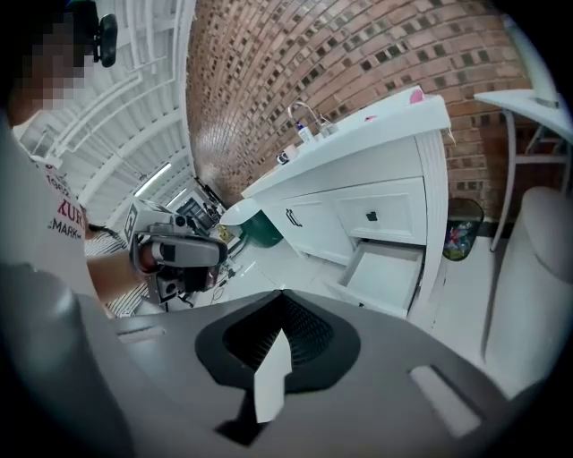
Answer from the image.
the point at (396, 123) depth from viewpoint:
6.8 in
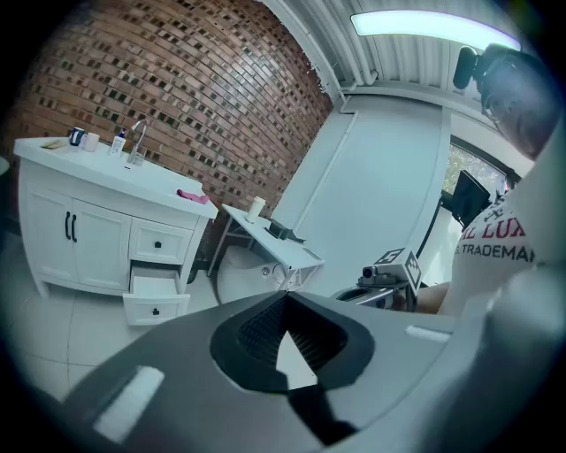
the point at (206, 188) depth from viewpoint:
42.2 in
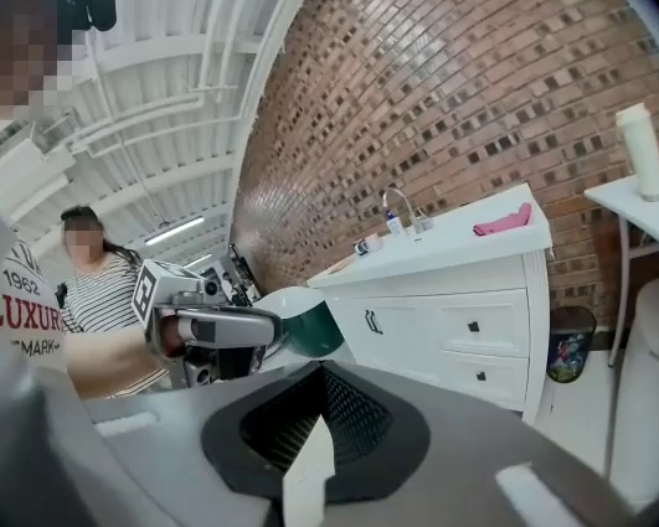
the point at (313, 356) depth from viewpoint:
78.0 in
